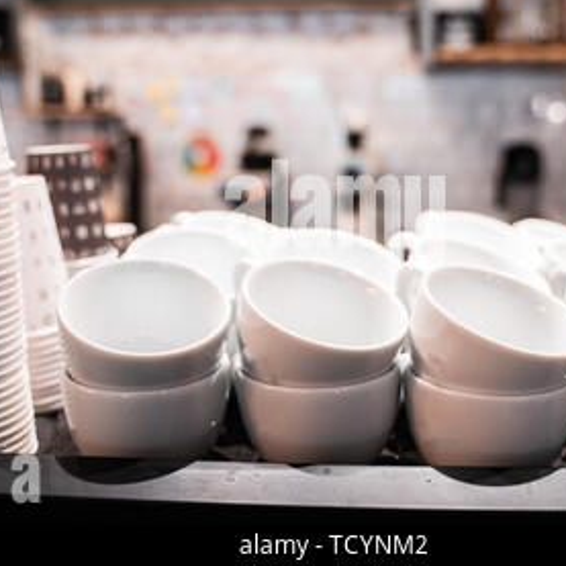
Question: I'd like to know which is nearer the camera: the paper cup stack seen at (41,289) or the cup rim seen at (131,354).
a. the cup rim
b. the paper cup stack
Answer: a

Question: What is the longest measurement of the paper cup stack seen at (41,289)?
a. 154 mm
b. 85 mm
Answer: a

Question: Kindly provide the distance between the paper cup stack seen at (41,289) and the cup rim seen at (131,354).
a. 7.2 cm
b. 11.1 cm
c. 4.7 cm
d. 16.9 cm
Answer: d

